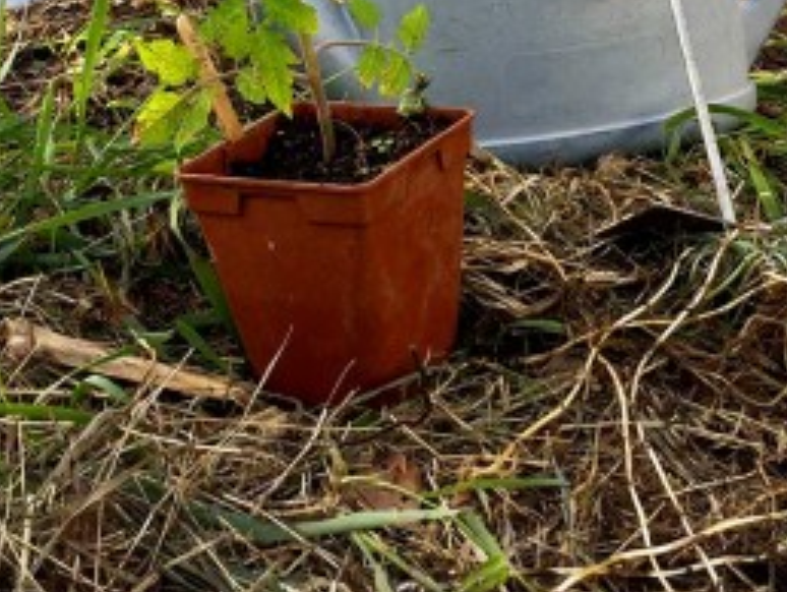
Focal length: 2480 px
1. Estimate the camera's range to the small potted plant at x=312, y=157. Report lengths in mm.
Roughly 1230 millimeters.
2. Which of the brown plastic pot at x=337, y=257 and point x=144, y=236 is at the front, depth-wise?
The brown plastic pot at x=337, y=257, I think.
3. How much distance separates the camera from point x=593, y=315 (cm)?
The camera is 127.1 centimeters from point x=593, y=315.
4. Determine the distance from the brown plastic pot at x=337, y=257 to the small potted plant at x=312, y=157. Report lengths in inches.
About 2.8 inches apart.
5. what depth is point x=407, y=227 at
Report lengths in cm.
I'd estimate 119.1 centimeters.
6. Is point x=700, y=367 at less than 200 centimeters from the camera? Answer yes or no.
yes
